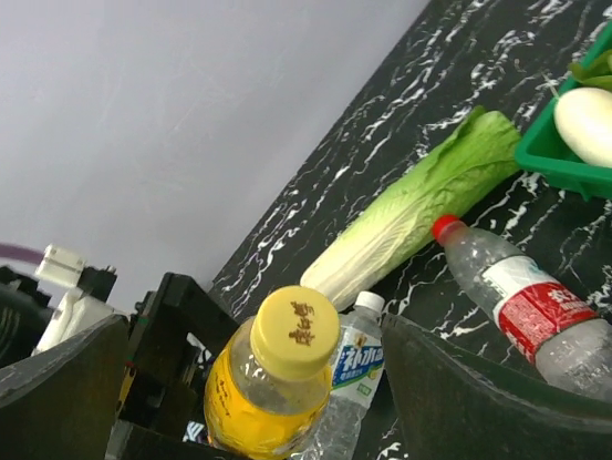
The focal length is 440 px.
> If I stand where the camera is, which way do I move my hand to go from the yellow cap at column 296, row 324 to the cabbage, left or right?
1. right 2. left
1
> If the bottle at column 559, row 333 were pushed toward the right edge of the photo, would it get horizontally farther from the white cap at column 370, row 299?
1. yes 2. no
1
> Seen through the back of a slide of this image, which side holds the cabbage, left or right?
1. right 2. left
2
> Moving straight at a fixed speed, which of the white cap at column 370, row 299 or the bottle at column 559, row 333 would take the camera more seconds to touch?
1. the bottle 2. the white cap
2
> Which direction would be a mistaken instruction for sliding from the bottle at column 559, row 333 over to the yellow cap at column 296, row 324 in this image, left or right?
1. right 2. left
1
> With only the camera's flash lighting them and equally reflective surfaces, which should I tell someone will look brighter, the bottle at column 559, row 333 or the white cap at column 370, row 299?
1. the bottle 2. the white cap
1
